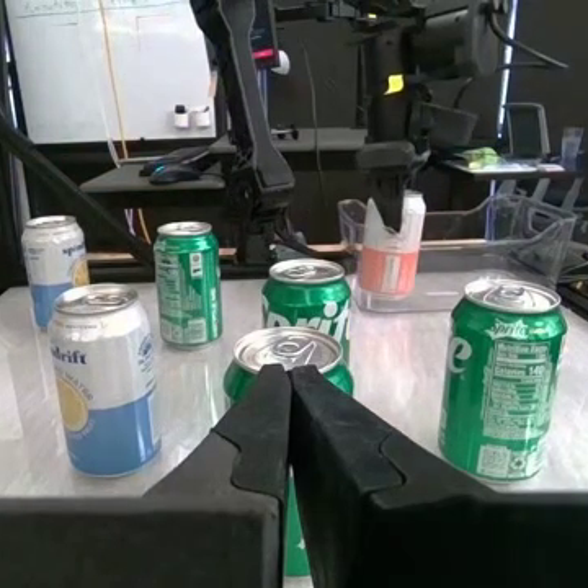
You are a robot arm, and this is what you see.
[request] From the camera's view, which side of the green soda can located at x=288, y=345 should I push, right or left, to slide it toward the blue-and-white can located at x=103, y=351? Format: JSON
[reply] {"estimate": "right"}
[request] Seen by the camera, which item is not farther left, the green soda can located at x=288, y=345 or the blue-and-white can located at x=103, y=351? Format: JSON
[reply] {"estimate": "the green soda can"}
